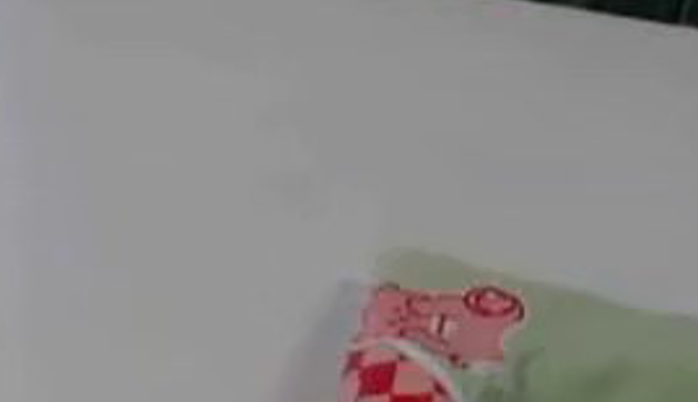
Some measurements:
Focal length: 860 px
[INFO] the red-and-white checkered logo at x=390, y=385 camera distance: 24.8 centimetres
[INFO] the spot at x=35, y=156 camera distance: 34.7 centimetres
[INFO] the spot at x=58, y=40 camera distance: 43.5 centimetres
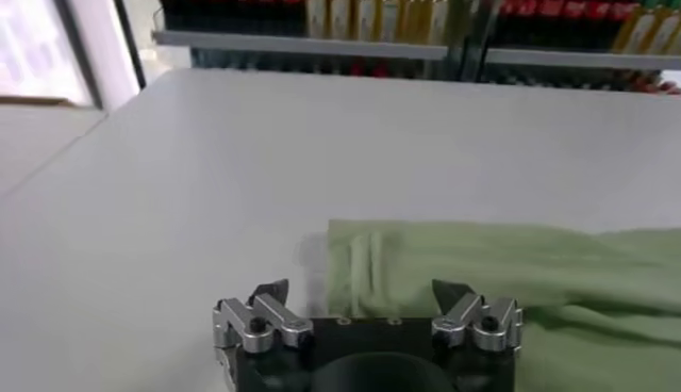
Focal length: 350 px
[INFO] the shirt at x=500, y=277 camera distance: 26.1 centimetres
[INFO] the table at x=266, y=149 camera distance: 41.4 centimetres
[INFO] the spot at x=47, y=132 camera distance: 41.8 centimetres
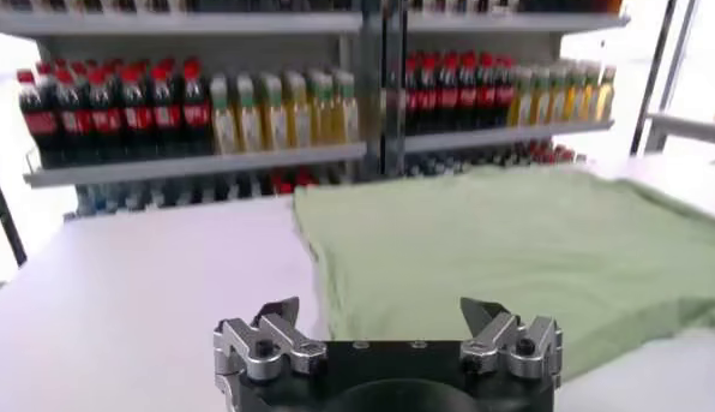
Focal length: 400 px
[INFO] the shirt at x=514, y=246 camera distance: 43.9 centimetres
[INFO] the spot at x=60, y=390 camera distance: 28.6 centimetres
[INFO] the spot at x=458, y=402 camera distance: 13.8 centimetres
